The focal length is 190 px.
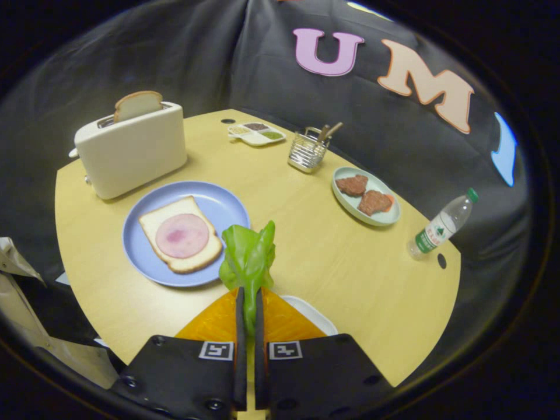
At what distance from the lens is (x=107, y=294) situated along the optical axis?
0.164 meters

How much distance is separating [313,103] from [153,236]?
2.502 ft

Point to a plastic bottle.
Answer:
(441, 224)

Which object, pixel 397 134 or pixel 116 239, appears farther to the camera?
pixel 397 134

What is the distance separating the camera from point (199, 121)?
59.4 centimetres

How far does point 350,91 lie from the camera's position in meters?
0.529

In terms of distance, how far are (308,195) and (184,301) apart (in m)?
0.338

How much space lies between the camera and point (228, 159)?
44.6 centimetres

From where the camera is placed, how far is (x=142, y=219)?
24.1cm

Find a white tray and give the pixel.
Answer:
(313, 312)

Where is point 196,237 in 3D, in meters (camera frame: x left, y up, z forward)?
(0.118, -0.045, 0.251)

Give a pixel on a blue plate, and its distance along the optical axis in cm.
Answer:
[220, 207], 31.8 cm

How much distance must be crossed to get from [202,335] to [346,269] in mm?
290

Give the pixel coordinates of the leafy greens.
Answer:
(249, 256)

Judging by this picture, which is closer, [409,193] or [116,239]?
[116,239]

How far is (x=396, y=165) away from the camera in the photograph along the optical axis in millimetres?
590

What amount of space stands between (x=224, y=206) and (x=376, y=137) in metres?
0.600

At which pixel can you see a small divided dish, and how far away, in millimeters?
(256, 134), 543 millimeters

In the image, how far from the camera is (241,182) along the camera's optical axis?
39.8 cm

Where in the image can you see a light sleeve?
(1,262)

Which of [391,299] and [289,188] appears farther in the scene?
[289,188]

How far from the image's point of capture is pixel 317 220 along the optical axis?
37.3 cm

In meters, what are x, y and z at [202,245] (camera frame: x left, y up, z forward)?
(0.107, -0.057, 0.246)
